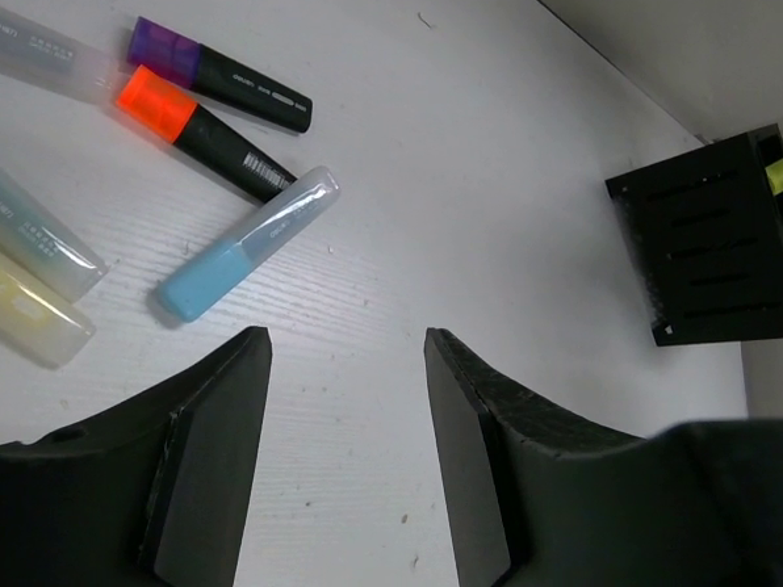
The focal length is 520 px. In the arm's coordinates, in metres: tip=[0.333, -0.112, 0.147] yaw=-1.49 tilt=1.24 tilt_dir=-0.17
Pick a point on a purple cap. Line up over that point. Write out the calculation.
Purple cap: pixel (162, 50)
Spot straight below the gripper: (195, 373)
Offset right in the picture: about -0.038 m
Offset up in the picture: about 0.159 m
Picture right, in the arm's axes = (cos(yaw), sin(yaw)) = (cos(-1.49), sin(-1.49)) = (0.081, -0.997)
Picture up, in the arm's axes = (-sin(yaw), cos(yaw)) = (0.997, 0.081)
Move = offset right * picture right + offset up * picture up = -0.038 * (0.081, -0.997) + 0.159 * (0.997, 0.081) = (0.155, 0.051) m
Target = tip + move = (0.333, -0.112) + (0.155, 0.051) = (0.488, -0.061) m
Distance to move = sqrt(0.155^2 + 0.051^2) = 0.163 m
Lined up before the move (within 0.02 m)? 0.163 >= 0.02, so no
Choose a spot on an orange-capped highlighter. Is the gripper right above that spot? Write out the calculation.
Orange-capped highlighter: pixel (159, 104)
Spot straight below the gripper: (195, 373)
Offset right in the picture: about -0.036 m
Offset up in the picture: about 0.128 m
Picture right, in the arm's axes = (cos(yaw), sin(yaw)) = (cos(-1.49), sin(-1.49)) = (0.081, -0.997)
Picture up, in the arm's axes = (-sin(yaw), cos(yaw)) = (0.997, 0.081)
Move = offset right * picture right + offset up * picture up = -0.036 * (0.081, -0.997) + 0.128 * (0.997, 0.081) = (0.125, 0.046) m
Target = tip + move = (0.333, -0.112) + (0.125, 0.046) = (0.458, -0.066) m
Distance to move = sqrt(0.125^2 + 0.046^2) = 0.133 m
Lined up (within 0.02 m)? 0.133 >= 0.02, so no
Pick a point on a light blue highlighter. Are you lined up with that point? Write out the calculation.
Light blue highlighter: pixel (214, 273)
Spot straight below the gripper: (195, 373)
Offset right in the picture: about -0.001 m
Offset up in the picture: about 0.046 m
Picture right, in the arm's axes = (cos(yaw), sin(yaw)) = (cos(-1.49), sin(-1.49)) = (0.081, -0.997)
Picture up, in the arm's axes = (-sin(yaw), cos(yaw)) = (0.997, 0.081)
Move = offset right * picture right + offset up * picture up = -0.001 * (0.081, -0.997) + 0.046 * (0.997, 0.081) = (0.046, 0.005) m
Target = tip + move = (0.333, -0.112) + (0.046, 0.005) = (0.379, -0.107) m
Distance to move = sqrt(0.046^2 + 0.005^2) = 0.046 m
Lined up (within 0.02 m)? 0.046 >= 0.02, so no
